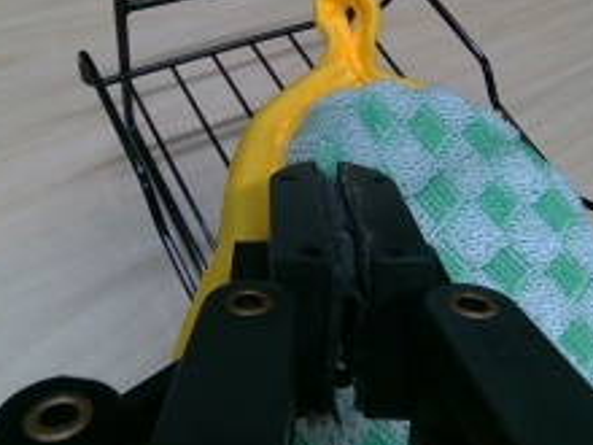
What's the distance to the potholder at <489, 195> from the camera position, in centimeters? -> 14.6 cm
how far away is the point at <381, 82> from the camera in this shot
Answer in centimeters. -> 16.3 cm
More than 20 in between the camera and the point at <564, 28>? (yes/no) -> no
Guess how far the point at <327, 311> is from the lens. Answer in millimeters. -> 84 mm
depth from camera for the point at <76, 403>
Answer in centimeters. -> 6.1 cm
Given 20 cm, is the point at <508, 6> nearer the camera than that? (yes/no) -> no
